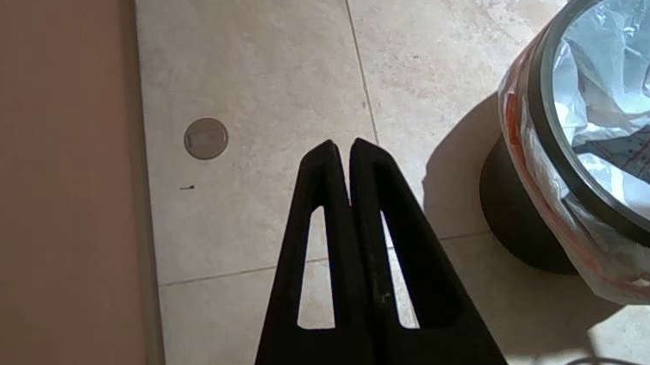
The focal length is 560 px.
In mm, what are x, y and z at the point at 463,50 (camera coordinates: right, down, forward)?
(182, -178, 768)

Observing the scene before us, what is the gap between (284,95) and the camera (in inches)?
29.35

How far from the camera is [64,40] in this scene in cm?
49.7

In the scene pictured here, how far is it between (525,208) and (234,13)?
0.462 metres

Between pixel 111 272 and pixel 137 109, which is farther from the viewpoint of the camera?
pixel 137 109

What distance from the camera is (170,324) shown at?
2.148ft

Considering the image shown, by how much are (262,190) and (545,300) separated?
363 mm

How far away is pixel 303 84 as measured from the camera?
2.463ft

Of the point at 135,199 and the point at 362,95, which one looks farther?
the point at 362,95

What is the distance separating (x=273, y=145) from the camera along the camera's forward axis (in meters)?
0.725

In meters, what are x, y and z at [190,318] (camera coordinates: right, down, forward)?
(-0.163, 0.162, 0.659)

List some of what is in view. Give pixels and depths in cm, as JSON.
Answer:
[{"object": "small round black plastic bin", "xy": [506, 212], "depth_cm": 64.9}]

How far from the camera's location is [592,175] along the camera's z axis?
43.6 centimetres

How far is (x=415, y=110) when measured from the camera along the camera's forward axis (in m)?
0.742

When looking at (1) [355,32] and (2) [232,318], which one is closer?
(2) [232,318]

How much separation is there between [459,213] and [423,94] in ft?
0.541

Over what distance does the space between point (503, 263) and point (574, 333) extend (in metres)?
0.110

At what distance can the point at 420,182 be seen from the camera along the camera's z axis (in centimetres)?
71.9
